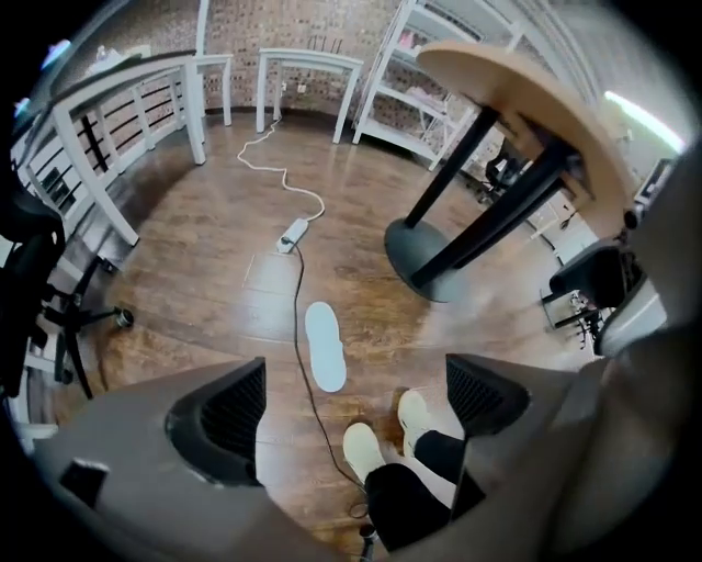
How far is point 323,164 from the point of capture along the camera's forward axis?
1.091 metres

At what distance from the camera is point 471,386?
0.086 metres

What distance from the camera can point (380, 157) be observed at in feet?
4.730

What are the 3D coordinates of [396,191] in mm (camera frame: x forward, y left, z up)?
(1217, -343, 705)

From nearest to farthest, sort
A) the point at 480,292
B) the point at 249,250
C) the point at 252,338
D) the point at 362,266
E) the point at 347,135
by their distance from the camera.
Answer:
the point at 252,338
the point at 249,250
the point at 362,266
the point at 480,292
the point at 347,135

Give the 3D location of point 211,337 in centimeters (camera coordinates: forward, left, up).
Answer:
(46.7, 51.1, -20.9)

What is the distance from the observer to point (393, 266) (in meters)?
0.857

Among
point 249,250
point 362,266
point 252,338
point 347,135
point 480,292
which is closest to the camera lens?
point 252,338

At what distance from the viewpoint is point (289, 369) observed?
520 mm

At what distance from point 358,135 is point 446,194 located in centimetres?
114.9

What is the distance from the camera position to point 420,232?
105.2 centimetres

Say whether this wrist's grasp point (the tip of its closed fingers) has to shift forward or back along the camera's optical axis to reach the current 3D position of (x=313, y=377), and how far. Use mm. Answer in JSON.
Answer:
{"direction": "forward", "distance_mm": 424}

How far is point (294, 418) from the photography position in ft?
1.485

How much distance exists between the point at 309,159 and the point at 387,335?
130.0 cm

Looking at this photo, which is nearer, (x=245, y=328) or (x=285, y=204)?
(x=245, y=328)

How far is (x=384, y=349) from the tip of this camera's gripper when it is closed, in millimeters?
607

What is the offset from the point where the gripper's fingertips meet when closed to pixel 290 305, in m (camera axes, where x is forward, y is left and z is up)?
(0.505, 0.255, -0.050)

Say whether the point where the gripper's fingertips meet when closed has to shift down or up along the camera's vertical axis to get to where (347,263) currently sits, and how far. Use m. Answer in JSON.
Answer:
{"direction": "up", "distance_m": 0.126}

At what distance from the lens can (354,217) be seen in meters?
0.927

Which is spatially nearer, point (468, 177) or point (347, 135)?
point (347, 135)

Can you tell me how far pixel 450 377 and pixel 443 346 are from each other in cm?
78.2

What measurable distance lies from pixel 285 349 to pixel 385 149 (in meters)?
2.124

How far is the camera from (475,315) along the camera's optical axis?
2.945ft

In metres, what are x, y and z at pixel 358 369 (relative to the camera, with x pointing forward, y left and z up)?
(0.591, -0.017, -0.347)

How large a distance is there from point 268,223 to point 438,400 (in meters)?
1.161

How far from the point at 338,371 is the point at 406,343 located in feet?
1.068
